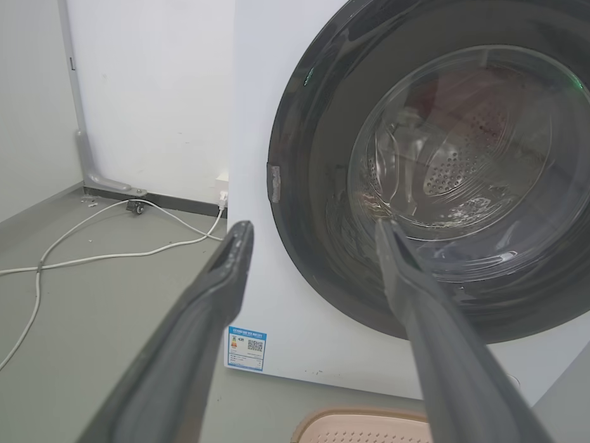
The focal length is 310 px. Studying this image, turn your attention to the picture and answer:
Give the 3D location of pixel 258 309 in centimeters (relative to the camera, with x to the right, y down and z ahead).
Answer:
(-6.4, 15.5, 57.0)

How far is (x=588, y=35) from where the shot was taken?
268 millimetres

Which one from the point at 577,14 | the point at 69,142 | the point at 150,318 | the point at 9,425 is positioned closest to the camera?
the point at 577,14

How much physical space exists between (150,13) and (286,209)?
2.867 feet

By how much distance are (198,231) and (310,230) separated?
82.1cm

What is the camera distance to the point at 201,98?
1.033 m

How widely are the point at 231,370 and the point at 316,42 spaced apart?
657 mm

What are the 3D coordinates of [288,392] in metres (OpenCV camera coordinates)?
(-0.012, 0.355, 0.662)

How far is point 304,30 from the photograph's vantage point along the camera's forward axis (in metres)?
0.337

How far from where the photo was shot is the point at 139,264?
3.234 feet

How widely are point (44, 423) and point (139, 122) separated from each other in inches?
35.12

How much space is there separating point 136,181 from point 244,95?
1.024 meters

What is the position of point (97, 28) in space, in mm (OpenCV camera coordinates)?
(-601, -587, 954)

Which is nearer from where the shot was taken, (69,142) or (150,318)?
(150,318)

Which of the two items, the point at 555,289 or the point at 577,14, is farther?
the point at 555,289

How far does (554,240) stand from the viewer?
400 mm

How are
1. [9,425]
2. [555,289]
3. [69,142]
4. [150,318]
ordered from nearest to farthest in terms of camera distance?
[555,289] → [9,425] → [150,318] → [69,142]

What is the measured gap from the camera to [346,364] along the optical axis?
0.617m

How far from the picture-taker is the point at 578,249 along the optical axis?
1.264ft

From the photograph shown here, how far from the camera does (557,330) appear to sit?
1.608 ft

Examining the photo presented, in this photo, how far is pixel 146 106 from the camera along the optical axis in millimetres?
1079

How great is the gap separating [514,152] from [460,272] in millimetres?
193

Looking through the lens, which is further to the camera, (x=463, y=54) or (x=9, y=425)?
(x=9, y=425)
